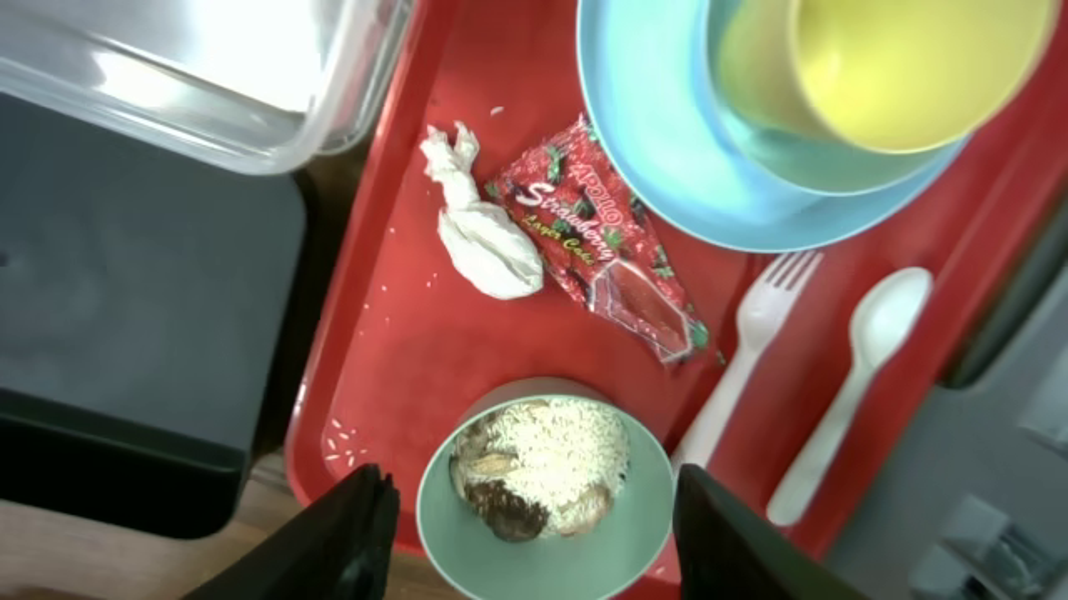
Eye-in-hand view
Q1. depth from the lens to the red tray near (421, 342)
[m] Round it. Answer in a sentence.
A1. Along the camera's viewing axis, the red tray near (421, 342) is 0.27 m out.

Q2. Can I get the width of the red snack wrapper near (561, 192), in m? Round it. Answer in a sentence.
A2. Measured across, the red snack wrapper near (561, 192) comes to 0.05 m.

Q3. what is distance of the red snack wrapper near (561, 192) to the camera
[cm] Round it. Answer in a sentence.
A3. The z-distance from the camera to the red snack wrapper near (561, 192) is 25 cm.

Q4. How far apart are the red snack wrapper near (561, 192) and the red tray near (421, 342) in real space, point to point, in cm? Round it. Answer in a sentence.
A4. Going straight from the red snack wrapper near (561, 192) to the red tray near (421, 342) covers 10 cm.

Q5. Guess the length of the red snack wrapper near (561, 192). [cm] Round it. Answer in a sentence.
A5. The length of the red snack wrapper near (561, 192) is about 13 cm.

